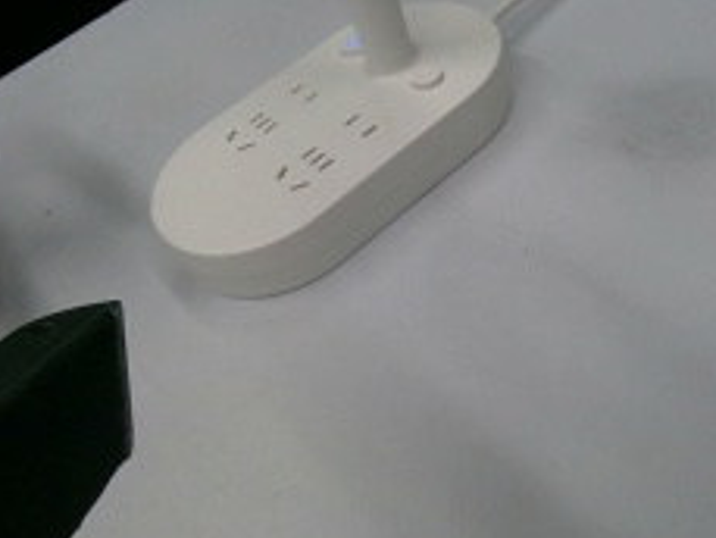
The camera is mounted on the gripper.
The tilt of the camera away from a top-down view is 44°.
